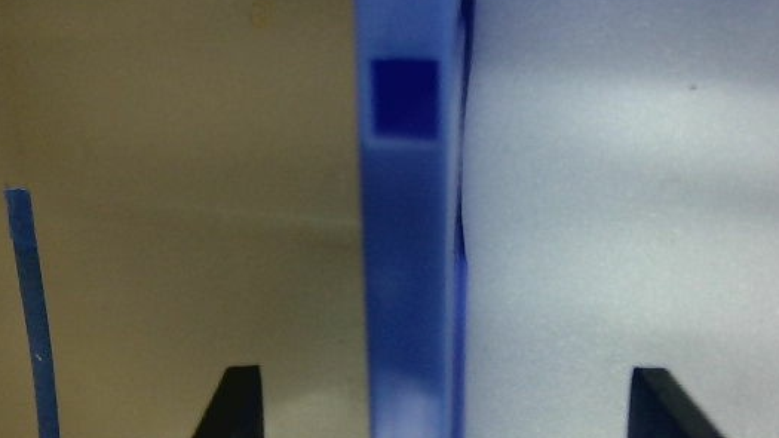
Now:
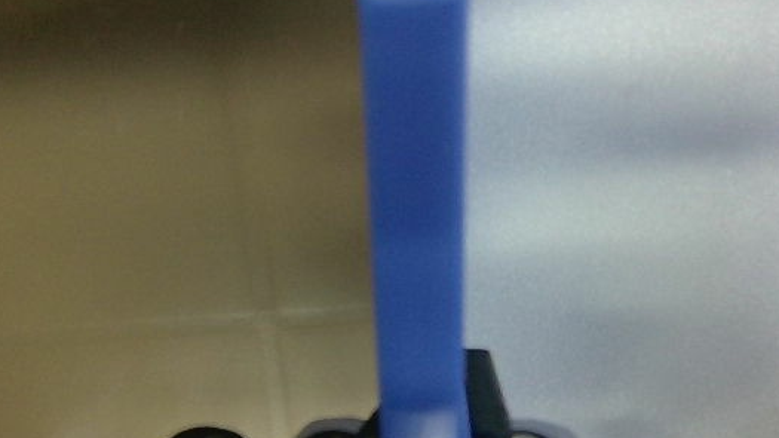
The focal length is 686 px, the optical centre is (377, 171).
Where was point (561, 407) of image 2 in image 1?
out of view
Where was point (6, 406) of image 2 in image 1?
[286, 337]
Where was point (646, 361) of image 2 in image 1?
out of view
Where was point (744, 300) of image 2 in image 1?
out of view
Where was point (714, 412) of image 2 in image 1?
out of view
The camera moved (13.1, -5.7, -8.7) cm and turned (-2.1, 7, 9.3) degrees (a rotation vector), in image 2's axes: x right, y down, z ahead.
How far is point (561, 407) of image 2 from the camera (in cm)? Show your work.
Match in image 1: out of view, so can't triangulate
Depth by eye ≈ 36.8 cm
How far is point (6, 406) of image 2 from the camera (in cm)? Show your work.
Match in image 1: (286, 337)
Lens distortion: small
Without the rotation = (286, 337) rotated by (2.1, -7, -9.3) degrees = (227, 333)
Parallax in x = 227 − 6 = 221 px
Pixels from centre = 227 − 377 = -150 px
Depth = (focal length × move right − pixels from centre × move ahead) ÷ parallax = (686 × 13.1 − (-150) × (-8.7)) ÷ 221 = (8986.6 − 1305) ÷ 221 = 7681.6 ÷ 221 = 34.8 cm
